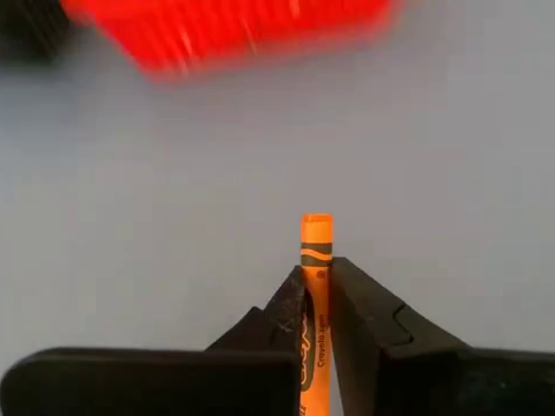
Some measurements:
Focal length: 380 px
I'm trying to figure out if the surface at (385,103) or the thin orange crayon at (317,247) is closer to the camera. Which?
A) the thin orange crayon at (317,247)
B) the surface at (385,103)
A

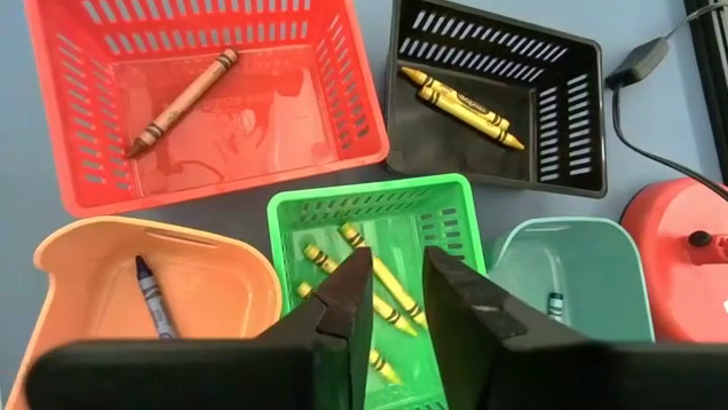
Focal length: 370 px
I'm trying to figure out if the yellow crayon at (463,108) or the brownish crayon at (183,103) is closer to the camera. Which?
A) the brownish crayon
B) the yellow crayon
A

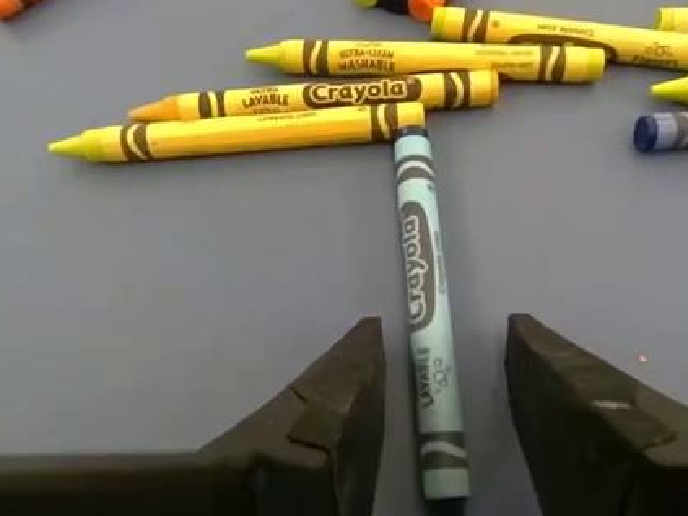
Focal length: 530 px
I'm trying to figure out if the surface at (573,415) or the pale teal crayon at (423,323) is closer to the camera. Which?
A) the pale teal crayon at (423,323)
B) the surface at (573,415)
B

